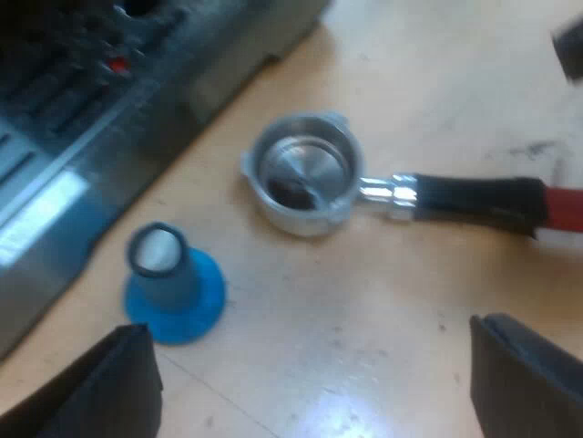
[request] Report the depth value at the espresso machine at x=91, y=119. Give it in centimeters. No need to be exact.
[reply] Roughly 26 centimeters
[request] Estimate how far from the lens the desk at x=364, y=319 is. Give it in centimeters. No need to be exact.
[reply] Roughly 29 centimeters
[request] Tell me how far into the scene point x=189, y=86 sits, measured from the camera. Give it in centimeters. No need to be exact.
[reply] Roughly 28 centimeters
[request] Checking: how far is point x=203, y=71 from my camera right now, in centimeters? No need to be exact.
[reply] Roughly 29 centimeters
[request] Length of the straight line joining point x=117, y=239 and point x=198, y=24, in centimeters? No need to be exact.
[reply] Roughly 12 centimeters
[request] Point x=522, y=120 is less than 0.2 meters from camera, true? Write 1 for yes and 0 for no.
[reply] 0
